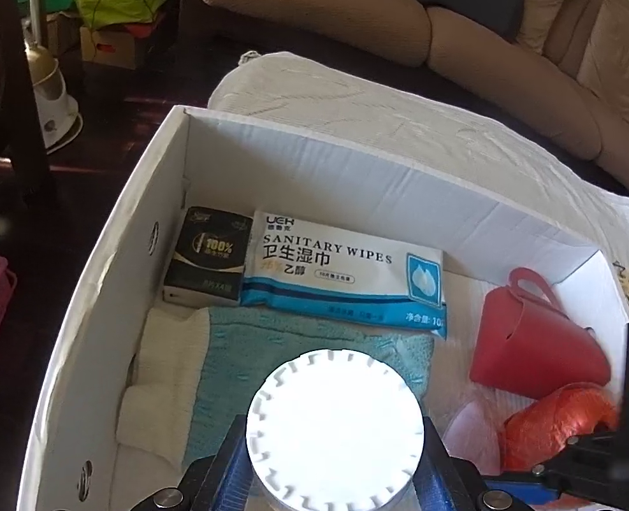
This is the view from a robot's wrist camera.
**Would the sofa at <403, 11> be more than 1300 millimetres from the camera in this shot? Return a boolean. Answer 'unknown' if you can't see it.**
false

**checking depth order, the spot at <2, 248> or the sanitary wipes pack nearer the camera? Answer in a sentence. Answer 'unknown' if you can't see it.**
The sanitary wipes pack is closest.

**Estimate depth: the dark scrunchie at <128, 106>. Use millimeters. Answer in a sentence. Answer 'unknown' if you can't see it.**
unknown

**black pack visible? Return a boolean.**
true

**Please compare the red pouch at <531, 343> and the spot at <433, 455> and say which is nearer to the camera. Tell me briefly. Answer 'unknown' if you can't see it.**
The spot at <433, 455>, I think.

